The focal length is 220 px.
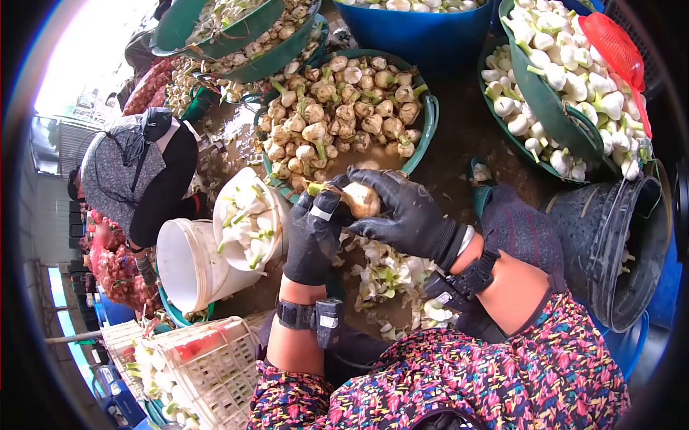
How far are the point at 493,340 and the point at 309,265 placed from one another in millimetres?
304

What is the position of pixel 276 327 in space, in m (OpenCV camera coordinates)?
(-0.112, 0.160, 0.267)

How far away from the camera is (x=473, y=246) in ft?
0.713

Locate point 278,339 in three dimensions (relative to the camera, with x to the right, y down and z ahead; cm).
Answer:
(-10.7, 17.4, 25.6)

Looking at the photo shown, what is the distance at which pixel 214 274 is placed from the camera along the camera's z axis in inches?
21.58

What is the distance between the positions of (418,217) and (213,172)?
1129 mm

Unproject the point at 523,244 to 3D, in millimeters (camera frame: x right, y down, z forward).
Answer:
(227, 41, 235)

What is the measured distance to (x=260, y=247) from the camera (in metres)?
0.558

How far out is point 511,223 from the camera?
0.275 meters

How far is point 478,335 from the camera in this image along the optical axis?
28.7 centimetres

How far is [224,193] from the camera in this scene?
609 mm

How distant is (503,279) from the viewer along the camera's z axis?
0.200 m

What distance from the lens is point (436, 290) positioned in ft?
0.827

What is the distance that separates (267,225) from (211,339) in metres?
0.340

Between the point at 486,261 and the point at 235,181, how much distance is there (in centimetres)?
67.0

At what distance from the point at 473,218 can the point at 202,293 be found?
87.5 centimetres

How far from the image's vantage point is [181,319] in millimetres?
740

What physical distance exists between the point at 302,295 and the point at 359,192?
15.3 cm
